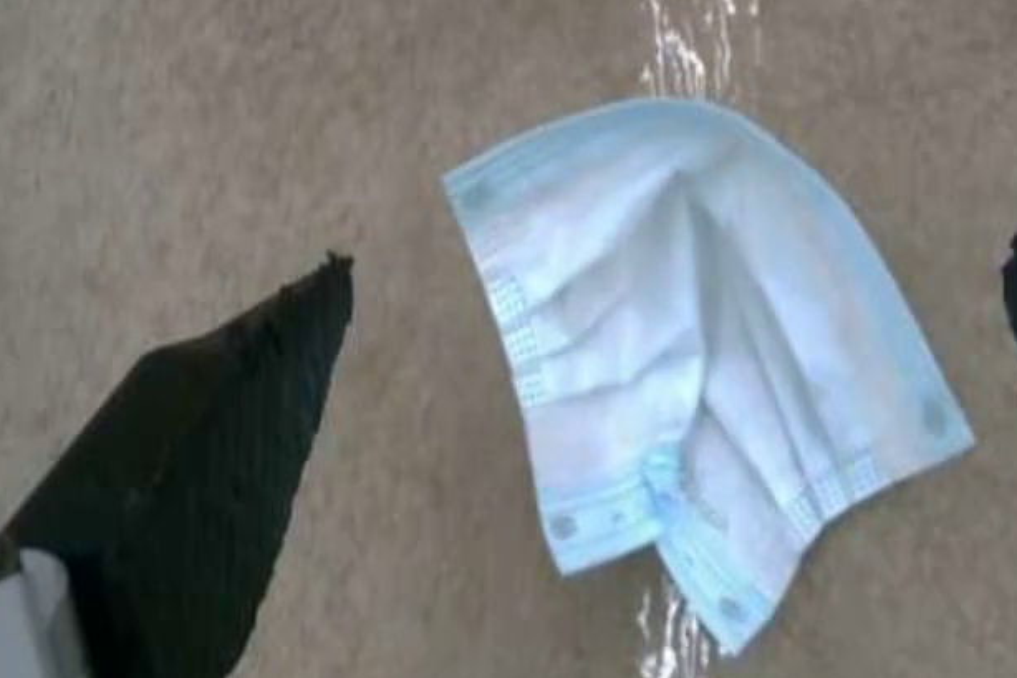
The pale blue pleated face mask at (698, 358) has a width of 102 mm.
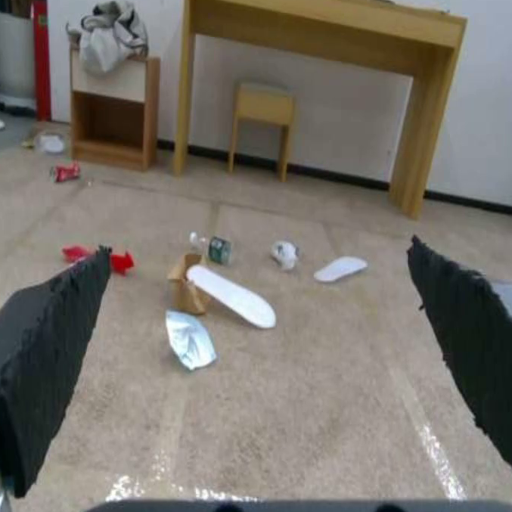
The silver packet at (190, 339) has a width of 97 mm.
